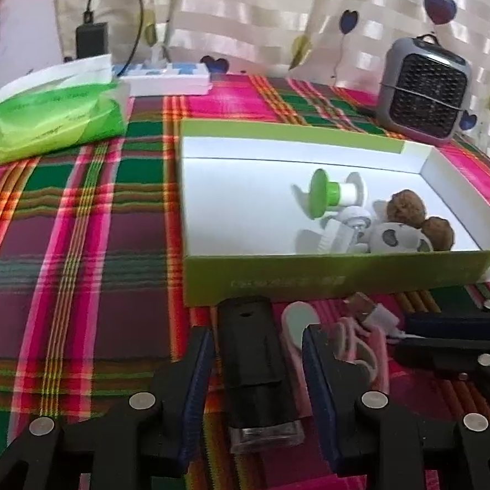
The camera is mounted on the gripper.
farther object (the green-and-white spool seen at [331, 190] | the white power strip seen at [170, 80]) = The white power strip
the black flashlight seen at [256, 364] - width = 2.7 centimetres
the green box seen at [311, 279] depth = 16.5 centimetres
distance camera to the grey mini fan seen at [425, 91] = 35.7 centimetres
